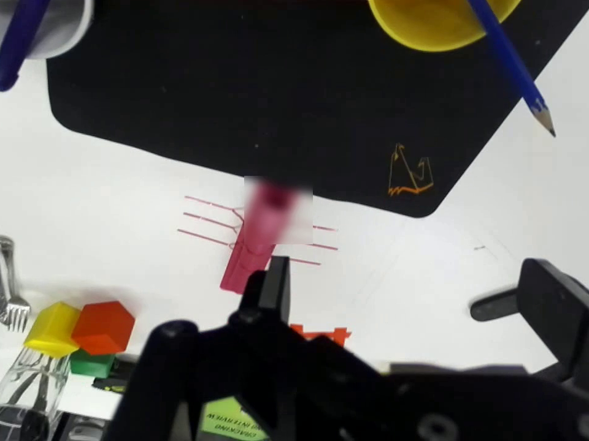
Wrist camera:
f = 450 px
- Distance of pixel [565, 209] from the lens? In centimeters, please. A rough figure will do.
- It's about 44 centimeters away.
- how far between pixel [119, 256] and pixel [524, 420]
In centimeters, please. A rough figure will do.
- I'd say 51 centimeters.
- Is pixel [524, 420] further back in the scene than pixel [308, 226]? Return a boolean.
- False
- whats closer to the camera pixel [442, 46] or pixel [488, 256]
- The closer one is pixel [442, 46].
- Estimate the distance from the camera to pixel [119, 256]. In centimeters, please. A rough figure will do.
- It's about 53 centimeters away.
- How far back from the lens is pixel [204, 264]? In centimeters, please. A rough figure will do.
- Its depth is about 53 centimeters.
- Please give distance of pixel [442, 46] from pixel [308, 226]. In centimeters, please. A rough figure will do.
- 27 centimeters or so.
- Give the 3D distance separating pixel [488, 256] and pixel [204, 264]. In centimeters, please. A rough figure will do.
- About 33 centimeters.
